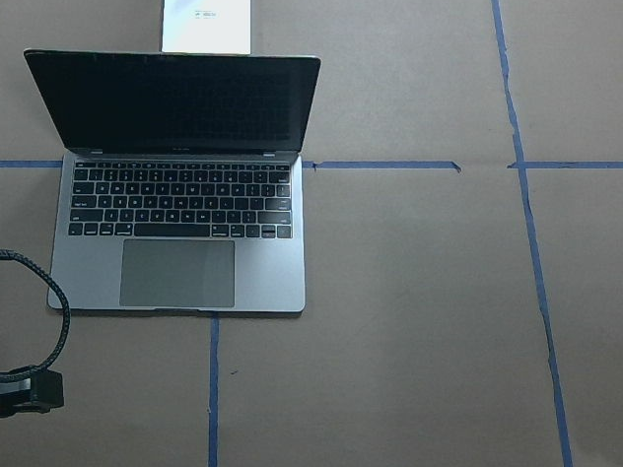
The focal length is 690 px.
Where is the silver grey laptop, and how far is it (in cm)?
(181, 184), 87.7 cm
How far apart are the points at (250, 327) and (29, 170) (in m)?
0.352
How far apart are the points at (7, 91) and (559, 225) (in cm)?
74.3
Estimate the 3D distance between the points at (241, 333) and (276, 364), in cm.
5.5
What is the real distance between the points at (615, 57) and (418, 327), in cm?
50.0
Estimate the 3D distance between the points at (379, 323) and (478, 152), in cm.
27.5
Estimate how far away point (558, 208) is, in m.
0.881
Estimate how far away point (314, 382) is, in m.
0.798
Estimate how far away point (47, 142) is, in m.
0.904
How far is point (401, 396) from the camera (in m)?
0.793
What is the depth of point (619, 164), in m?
0.899
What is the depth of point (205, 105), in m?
0.919
